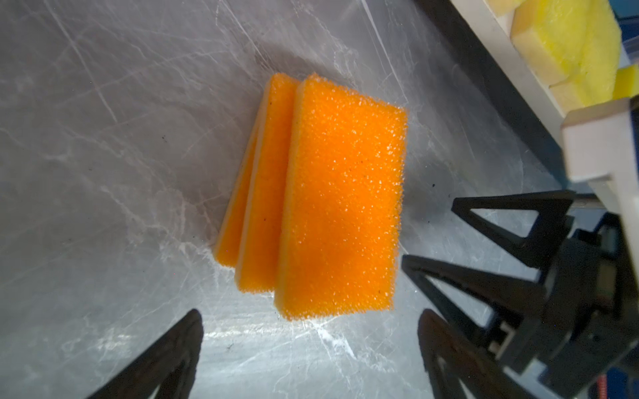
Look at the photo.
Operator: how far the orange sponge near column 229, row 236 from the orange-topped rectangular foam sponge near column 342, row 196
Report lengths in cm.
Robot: 7.2
